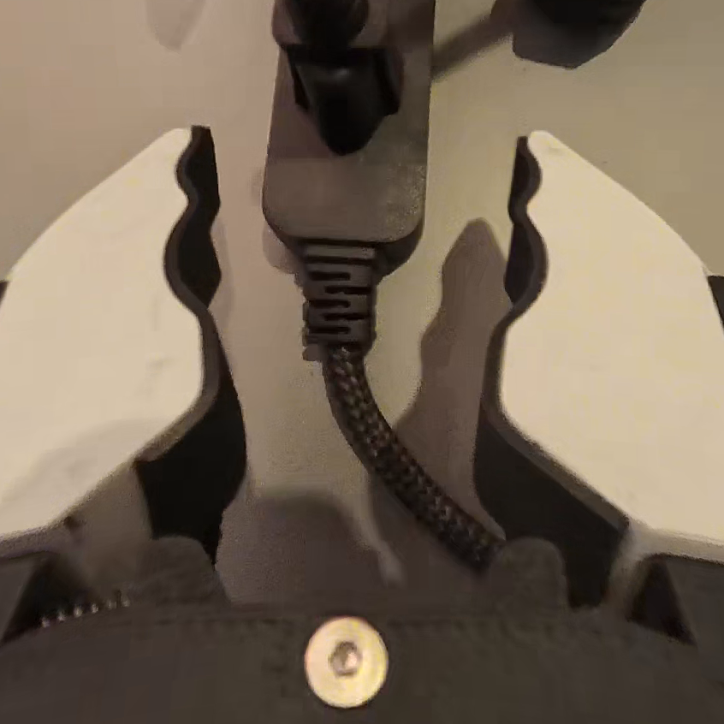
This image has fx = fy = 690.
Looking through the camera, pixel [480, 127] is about 177 millimetres away.
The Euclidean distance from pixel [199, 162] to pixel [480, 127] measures 93 millimetres.
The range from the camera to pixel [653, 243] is 95 millimetres.
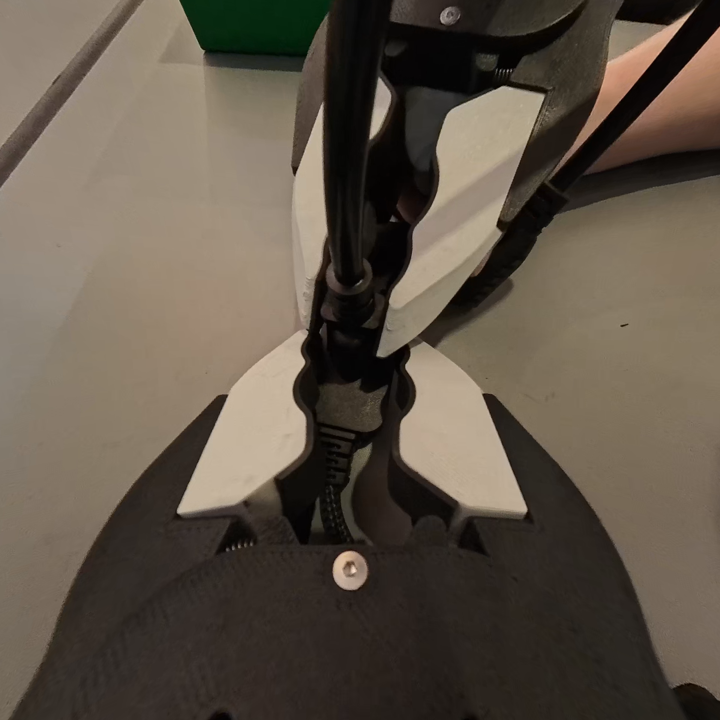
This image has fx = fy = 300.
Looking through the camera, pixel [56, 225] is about 203 millimetres away.
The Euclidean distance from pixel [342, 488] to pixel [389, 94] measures 148 millimetres.
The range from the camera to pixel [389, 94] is 99 millimetres.
